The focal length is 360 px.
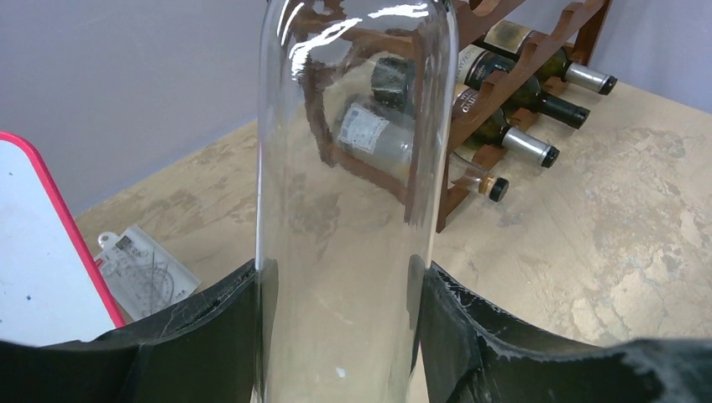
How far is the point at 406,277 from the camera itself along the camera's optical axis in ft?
0.401

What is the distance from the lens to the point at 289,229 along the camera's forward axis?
115mm

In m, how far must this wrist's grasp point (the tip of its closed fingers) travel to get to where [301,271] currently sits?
0.035

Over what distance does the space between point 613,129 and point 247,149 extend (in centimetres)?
57.3

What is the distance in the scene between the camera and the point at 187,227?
1.722 ft

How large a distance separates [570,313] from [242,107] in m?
0.594

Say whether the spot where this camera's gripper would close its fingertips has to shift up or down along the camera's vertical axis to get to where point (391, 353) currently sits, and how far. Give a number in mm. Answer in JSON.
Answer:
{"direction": "down", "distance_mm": 26}

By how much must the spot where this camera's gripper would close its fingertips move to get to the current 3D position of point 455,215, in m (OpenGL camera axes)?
(0.130, 0.012, -0.322)

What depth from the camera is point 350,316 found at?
0.118m

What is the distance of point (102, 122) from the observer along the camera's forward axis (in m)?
0.532

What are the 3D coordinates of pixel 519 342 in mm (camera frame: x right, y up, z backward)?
(29, -25, -65)

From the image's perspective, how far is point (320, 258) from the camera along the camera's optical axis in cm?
11.4

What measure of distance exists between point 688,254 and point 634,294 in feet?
0.277

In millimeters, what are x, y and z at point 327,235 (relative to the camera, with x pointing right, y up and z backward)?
(-11, -10, -113)

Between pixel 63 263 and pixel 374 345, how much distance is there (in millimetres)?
271

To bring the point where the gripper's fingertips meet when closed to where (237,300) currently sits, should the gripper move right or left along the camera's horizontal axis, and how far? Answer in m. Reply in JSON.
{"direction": "left", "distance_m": 0.026}

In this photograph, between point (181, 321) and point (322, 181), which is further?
point (322, 181)

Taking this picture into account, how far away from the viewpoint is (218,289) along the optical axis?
0.105m

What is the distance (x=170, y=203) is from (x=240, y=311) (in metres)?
0.534

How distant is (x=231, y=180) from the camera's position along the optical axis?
576 millimetres

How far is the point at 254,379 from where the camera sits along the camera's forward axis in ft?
0.375

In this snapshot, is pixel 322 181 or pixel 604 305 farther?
pixel 604 305

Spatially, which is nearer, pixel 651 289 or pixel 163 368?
pixel 163 368

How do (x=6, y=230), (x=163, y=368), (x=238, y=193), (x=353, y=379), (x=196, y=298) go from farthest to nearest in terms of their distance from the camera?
(x=238, y=193) > (x=6, y=230) > (x=353, y=379) > (x=196, y=298) > (x=163, y=368)

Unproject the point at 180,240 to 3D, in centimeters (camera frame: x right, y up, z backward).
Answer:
(-25.7, -5.0, -50.9)

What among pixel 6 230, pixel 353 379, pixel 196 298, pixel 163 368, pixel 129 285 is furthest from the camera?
pixel 129 285

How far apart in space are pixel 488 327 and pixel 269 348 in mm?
78
